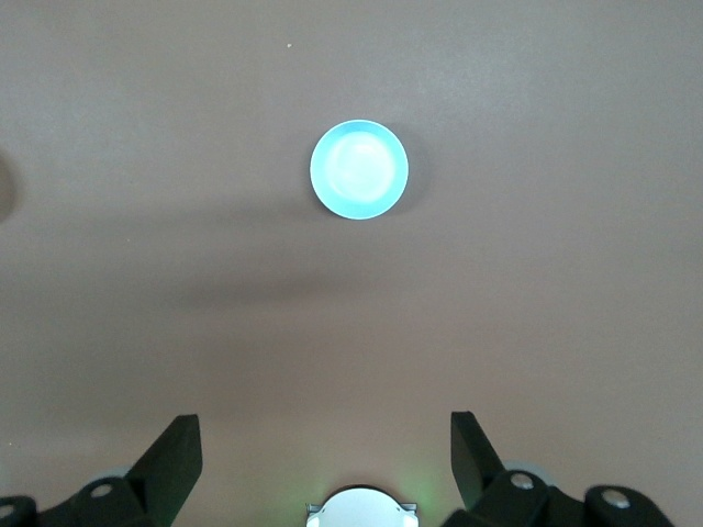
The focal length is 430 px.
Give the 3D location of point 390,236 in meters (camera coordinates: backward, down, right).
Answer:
(-0.585, -0.039, 0.050)

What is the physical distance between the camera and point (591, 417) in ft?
2.131

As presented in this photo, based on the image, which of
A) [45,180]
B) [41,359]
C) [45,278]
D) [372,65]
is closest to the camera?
[372,65]

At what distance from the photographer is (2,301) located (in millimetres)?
643

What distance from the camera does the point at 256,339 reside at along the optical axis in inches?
25.19

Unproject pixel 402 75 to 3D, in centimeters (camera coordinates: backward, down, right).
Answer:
(-52.5, -23.6, 6.0)

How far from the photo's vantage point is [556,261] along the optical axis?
1.911 ft

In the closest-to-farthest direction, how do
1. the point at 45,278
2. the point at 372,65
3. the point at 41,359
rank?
the point at 372,65 < the point at 45,278 < the point at 41,359

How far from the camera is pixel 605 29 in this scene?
19.62 inches

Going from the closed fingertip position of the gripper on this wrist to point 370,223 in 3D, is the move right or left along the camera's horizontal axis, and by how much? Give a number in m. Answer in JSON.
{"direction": "right", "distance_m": 0.033}

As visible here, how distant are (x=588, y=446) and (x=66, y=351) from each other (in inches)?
32.92

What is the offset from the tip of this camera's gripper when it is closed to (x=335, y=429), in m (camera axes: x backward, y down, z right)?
(-0.516, 0.204, -0.019)

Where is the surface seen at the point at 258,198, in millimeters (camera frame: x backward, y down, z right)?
(-578, -91, -130)

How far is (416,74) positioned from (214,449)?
0.649m

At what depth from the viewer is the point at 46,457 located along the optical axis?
725 millimetres

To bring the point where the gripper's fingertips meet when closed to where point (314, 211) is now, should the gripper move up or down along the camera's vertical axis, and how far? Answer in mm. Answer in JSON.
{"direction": "up", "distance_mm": 133}

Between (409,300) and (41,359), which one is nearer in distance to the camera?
(409,300)

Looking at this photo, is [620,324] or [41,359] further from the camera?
[41,359]

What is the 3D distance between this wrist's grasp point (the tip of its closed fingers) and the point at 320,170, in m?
0.428

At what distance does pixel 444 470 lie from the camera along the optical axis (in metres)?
0.692

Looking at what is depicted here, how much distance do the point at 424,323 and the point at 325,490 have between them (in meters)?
0.346

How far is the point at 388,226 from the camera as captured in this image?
0.581 meters

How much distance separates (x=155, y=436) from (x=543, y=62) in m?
0.796

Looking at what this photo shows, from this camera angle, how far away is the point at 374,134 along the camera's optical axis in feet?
1.762

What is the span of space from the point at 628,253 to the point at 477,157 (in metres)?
0.248

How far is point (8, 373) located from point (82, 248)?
0.879ft

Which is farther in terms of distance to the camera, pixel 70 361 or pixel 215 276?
pixel 70 361
